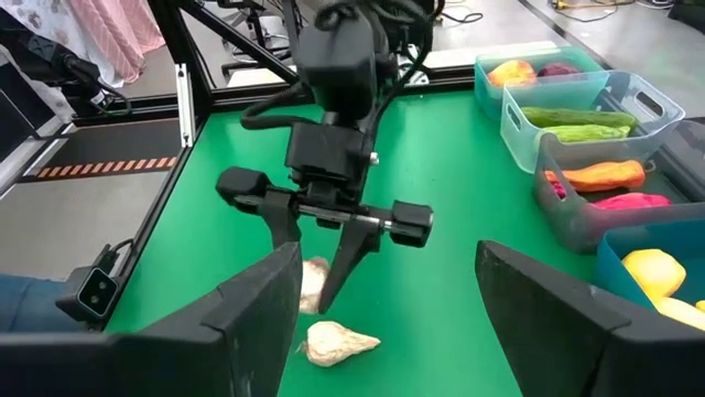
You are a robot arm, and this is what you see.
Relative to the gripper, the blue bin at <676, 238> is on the right.
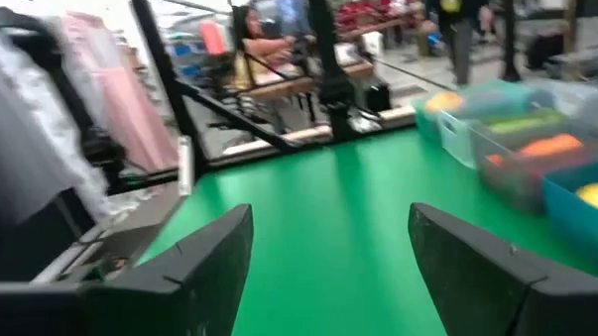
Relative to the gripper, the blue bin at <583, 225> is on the right.
